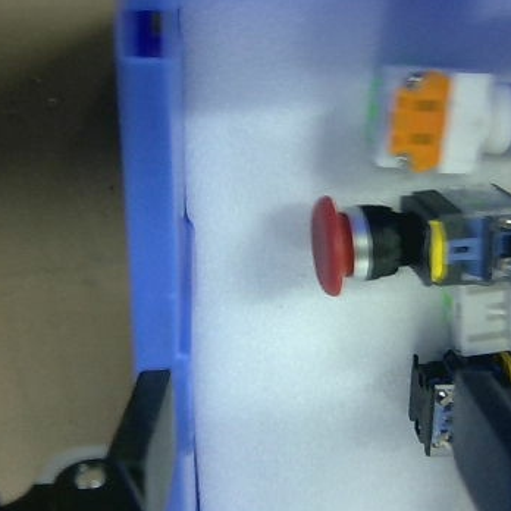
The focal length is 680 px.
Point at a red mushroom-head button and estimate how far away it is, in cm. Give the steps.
Location: (331, 245)
Endpoints: (331, 198), (331, 294)
Apparent span = 294 - 198 = 96 px
Actual span ≈ 3.7 cm
Distance = focal length * actual span / apparent span = 680 * 3.7 / 96 = 26.2 cm
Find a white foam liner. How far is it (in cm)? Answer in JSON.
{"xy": [272, 273], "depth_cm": 30.0}
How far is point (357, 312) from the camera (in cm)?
30.7
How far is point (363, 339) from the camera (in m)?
0.310
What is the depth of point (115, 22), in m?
0.285
